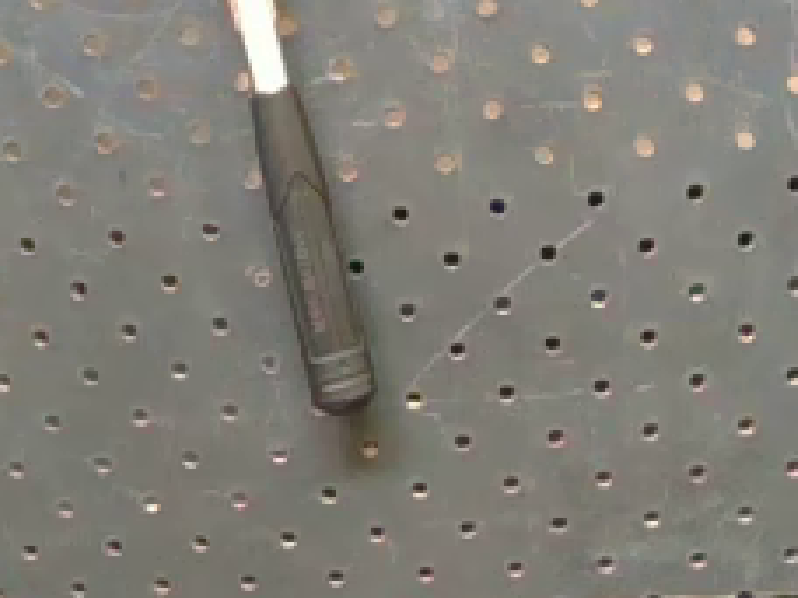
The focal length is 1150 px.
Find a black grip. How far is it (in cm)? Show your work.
Position in the image: (341, 375)
Opposite edges: (274, 91), (349, 411)
Apparent size = sqrt((349 - 274)**2 + (411 - 91)**2) = 329 px
Physical size ~ 8.6 cm
Distance = focal length * physical size / apparent size = 1150 * 8.6 / 329 = 30.1 cm
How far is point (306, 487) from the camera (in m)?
0.33
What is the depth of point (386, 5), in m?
0.29
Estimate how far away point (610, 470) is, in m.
0.32
